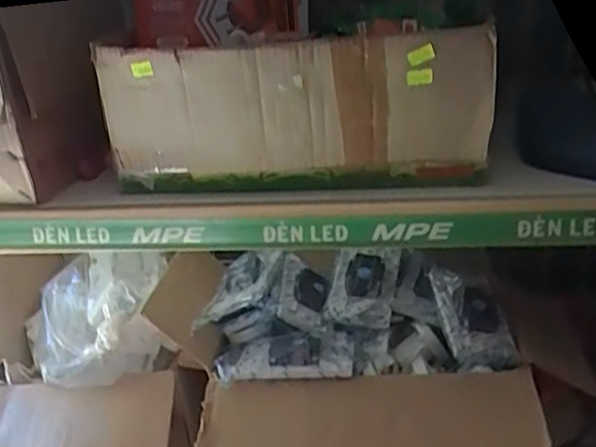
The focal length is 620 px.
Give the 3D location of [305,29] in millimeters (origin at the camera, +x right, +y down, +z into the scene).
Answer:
(8, -203, 649)

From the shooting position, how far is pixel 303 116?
57.2 centimetres

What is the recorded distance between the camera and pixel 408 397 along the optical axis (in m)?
0.590

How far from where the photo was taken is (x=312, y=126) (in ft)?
1.891

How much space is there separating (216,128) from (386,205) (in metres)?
0.178

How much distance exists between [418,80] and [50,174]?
40.4 centimetres

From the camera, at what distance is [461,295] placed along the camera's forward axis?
2.207 ft

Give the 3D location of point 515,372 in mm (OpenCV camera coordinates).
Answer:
(214, 146, 609)

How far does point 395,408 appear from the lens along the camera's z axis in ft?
1.904

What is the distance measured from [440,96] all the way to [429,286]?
238mm

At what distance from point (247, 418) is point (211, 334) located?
0.419 ft

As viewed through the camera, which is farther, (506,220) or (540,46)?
(540,46)

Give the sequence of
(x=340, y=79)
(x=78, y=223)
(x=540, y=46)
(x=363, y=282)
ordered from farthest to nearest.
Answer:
(x=540, y=46), (x=363, y=282), (x=78, y=223), (x=340, y=79)

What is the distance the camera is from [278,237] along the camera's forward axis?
23.30 inches

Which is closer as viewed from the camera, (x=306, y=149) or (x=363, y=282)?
(x=306, y=149)

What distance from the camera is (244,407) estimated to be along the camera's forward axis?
0.598 meters

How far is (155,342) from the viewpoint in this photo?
813 mm

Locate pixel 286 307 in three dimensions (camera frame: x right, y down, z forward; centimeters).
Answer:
(-1.3, 9.3, 68.0)

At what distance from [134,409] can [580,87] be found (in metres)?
0.668

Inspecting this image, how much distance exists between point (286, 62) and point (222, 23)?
0.129 metres

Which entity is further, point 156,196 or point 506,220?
point 156,196

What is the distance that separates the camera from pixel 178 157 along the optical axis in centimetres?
60.8

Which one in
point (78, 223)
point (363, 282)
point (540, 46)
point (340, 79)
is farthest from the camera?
point (540, 46)
